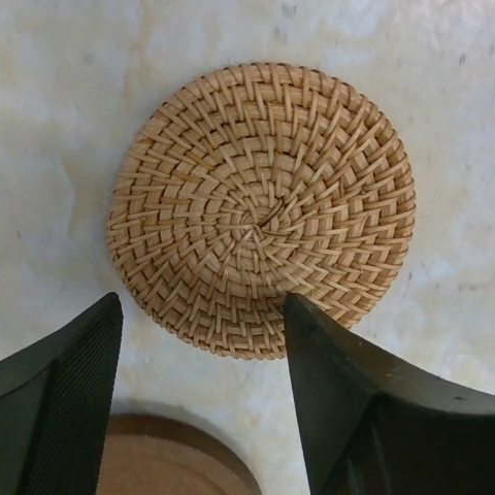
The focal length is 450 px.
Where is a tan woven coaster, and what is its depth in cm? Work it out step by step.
Position in the image: (263, 211)
Opposite edges: (204, 349), (322, 73)
Size in pixels = √((322 - 204)² + (349 - 73)²) = 300 px
Real size ≈ 9.8 cm
Distance = focal length × real size / size in pixels = 450 × 9.8 / 300 = 14.7 cm
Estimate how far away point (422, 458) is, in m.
0.06
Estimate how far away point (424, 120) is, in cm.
13.7
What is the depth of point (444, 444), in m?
0.05
